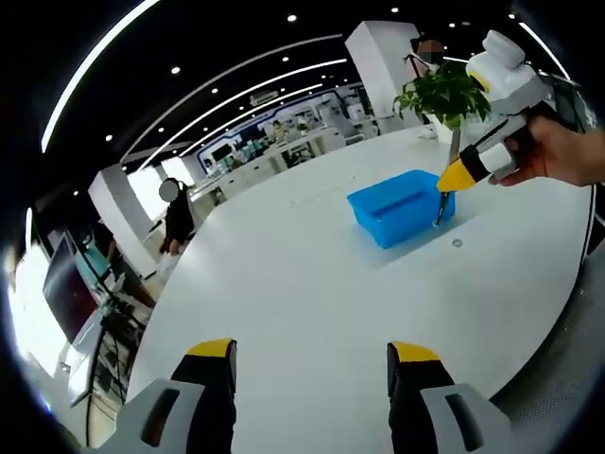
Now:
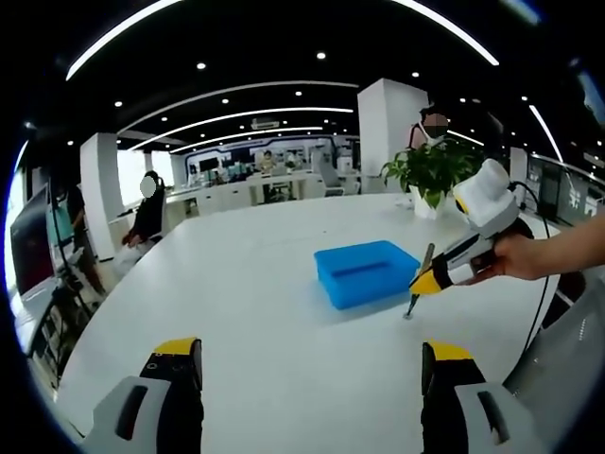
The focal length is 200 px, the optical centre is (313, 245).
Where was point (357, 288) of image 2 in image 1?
[399, 222]
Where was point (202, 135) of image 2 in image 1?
[205, 129]
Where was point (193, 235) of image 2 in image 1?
[225, 220]
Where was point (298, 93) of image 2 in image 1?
[285, 58]
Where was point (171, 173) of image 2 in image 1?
[188, 174]
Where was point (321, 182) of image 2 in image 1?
[338, 134]
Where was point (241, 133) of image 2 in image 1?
[243, 114]
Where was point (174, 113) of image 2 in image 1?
[169, 121]
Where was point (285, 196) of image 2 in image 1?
[307, 157]
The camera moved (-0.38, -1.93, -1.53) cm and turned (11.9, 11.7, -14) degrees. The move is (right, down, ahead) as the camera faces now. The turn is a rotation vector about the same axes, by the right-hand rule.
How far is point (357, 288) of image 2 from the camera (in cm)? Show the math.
Match in image 1: (399, 222)
Lens distortion: too large to triangulate
Depth by eye ≈ 29.6 cm
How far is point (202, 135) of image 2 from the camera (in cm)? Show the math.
Match in image 1: (205, 129)
Lens distortion: too large to triangulate
Depth by eye ≈ 437.9 cm
